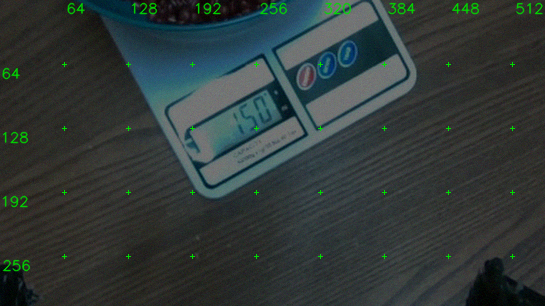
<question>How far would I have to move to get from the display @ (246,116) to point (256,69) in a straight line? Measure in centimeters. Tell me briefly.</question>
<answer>Approximately 2.9cm.</answer>
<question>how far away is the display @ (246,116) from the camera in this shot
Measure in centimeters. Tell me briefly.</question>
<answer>It's roughly 27.5cm from the lens.</answer>
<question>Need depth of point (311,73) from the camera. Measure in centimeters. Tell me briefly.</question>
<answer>The depth is 27.7cm.</answer>
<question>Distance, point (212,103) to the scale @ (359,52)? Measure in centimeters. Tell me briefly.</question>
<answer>Best guess: 9.4cm.</answer>
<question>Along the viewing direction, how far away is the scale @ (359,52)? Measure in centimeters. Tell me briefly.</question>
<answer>Depth: 28.0cm.</answer>
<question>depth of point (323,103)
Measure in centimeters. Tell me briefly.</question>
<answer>The depth is 27.9cm.</answer>
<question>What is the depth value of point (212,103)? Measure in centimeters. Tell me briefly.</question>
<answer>Maybe 27.3cm.</answer>
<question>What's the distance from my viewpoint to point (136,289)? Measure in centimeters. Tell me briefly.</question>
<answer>28.3cm, roughly.</answer>
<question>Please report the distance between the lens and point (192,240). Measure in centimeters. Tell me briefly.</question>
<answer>Roughly 28.7cm from the viewpoint.</answer>
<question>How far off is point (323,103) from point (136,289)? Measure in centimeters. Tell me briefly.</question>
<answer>The distance is about 16.0cm.</answer>
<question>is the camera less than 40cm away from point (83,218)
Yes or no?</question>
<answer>Yes</answer>
